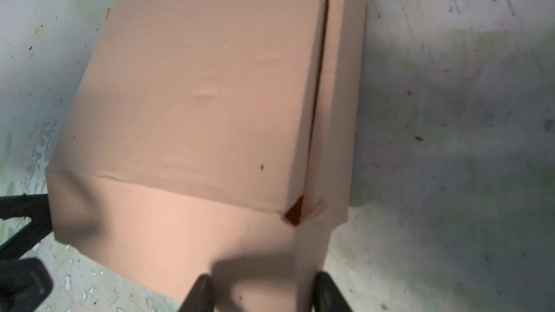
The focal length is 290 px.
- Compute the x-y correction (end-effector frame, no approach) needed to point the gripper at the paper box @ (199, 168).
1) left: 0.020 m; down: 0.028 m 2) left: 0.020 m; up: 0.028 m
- 2)
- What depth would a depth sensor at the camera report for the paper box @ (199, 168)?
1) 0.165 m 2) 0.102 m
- 2)
